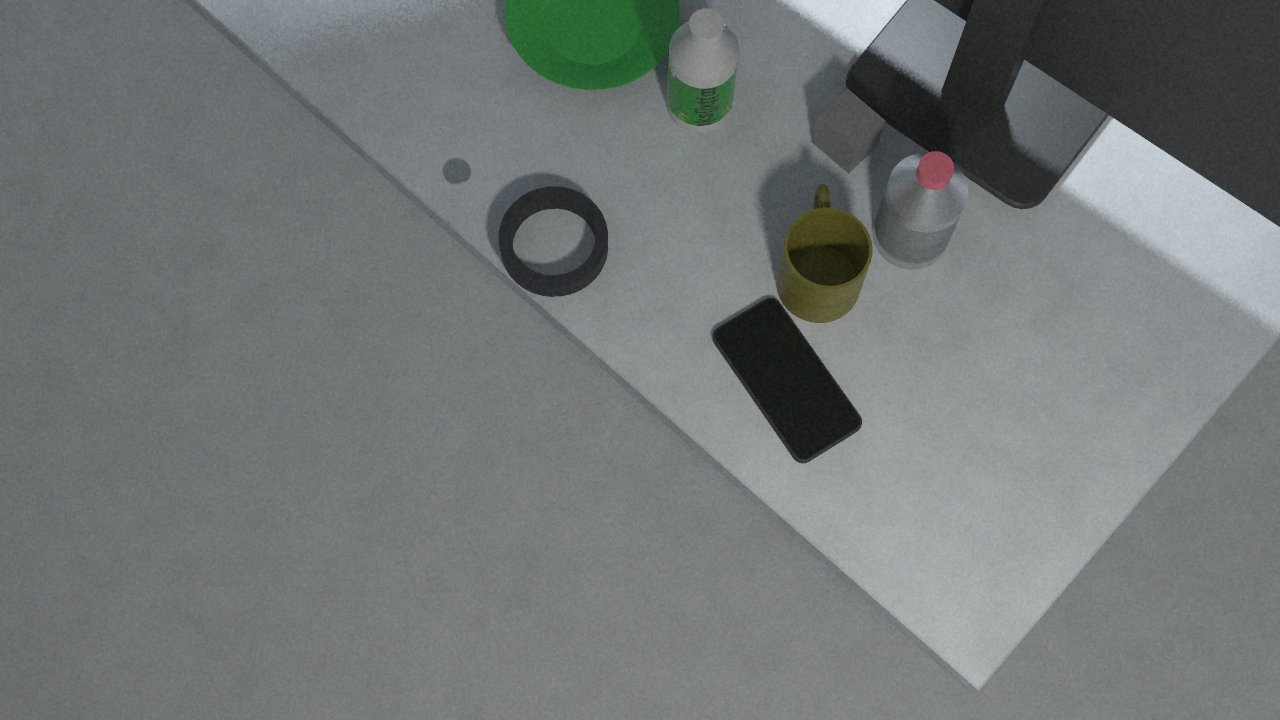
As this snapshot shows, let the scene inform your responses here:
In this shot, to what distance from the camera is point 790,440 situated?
1.529 m

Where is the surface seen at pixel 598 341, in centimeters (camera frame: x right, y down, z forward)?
(-3.7, -1.7, 156.7)

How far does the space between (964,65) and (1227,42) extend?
27.6 cm

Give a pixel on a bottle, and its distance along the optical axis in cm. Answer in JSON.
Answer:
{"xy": [919, 210], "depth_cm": 149.3}

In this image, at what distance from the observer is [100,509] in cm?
219.3

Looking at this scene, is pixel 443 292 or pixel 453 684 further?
pixel 443 292

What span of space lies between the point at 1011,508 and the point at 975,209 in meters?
0.285

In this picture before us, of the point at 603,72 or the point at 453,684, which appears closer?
the point at 603,72

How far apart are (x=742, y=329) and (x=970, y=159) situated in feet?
0.895

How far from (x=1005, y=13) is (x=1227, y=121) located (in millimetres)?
203

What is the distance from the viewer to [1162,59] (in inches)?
56.25

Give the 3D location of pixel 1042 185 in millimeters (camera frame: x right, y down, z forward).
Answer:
(371, -161, 1611)

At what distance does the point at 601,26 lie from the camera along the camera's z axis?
166.9cm

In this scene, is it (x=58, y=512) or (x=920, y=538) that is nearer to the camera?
(x=920, y=538)

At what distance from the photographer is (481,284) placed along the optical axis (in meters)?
2.299

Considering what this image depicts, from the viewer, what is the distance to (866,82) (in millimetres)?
1645

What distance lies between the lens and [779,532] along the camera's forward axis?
2.191 meters

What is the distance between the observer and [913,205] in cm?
149.3

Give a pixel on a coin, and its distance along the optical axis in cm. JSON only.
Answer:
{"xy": [457, 171], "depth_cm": 161.9}
